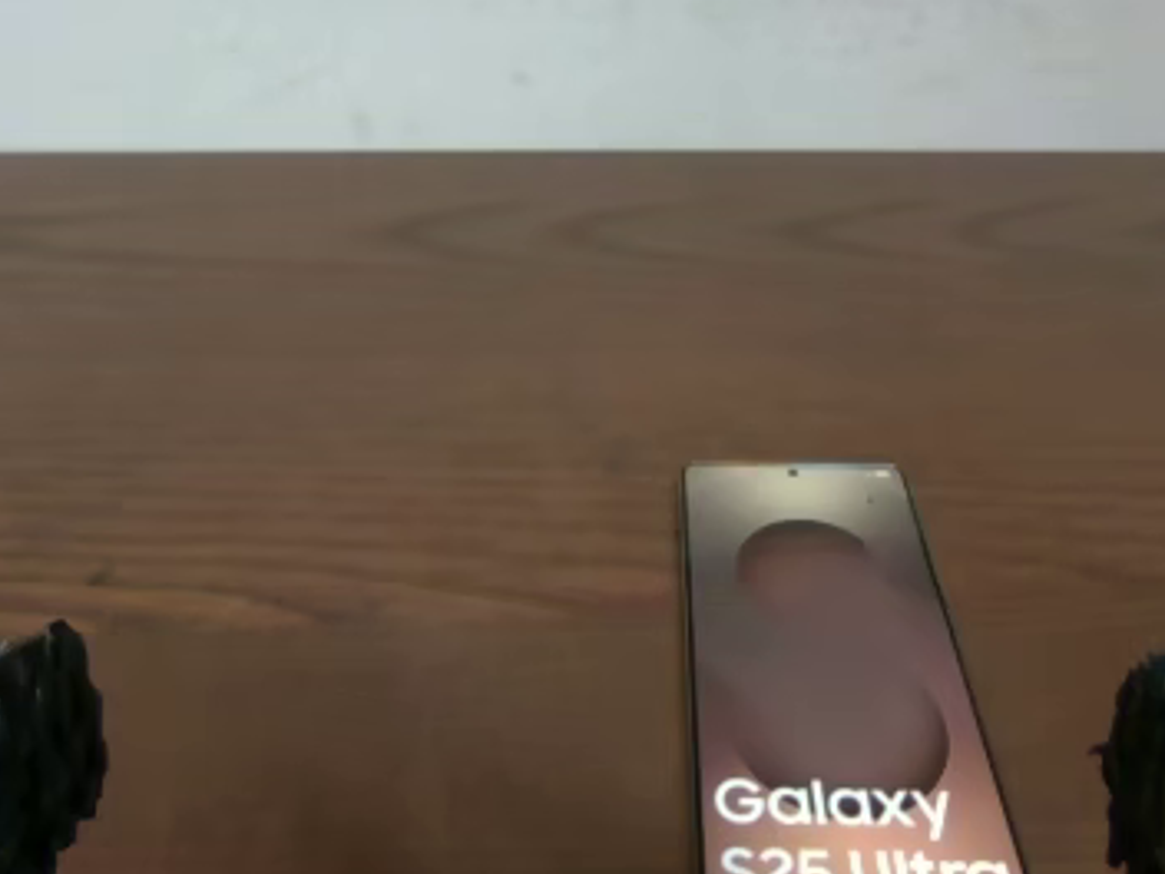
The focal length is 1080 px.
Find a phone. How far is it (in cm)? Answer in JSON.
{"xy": [852, 822], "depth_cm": 25.7}
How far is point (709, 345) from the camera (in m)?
0.449
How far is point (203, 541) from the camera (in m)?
0.344
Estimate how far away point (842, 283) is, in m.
0.496
